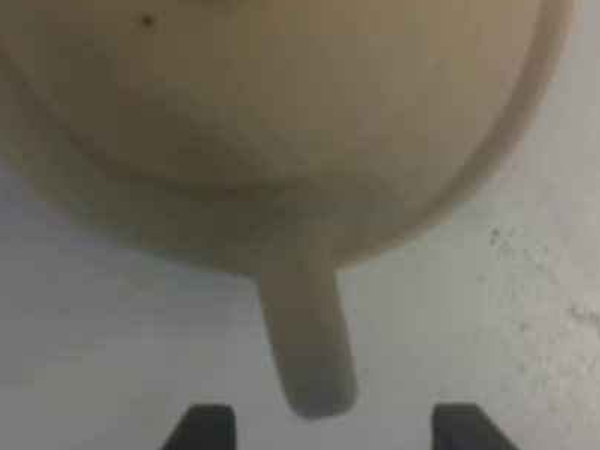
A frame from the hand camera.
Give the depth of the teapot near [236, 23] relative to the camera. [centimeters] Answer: 16.4 cm or so.
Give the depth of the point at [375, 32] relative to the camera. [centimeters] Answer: 16.5 cm or so.
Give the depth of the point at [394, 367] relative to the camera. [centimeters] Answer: 19.2 cm or so.
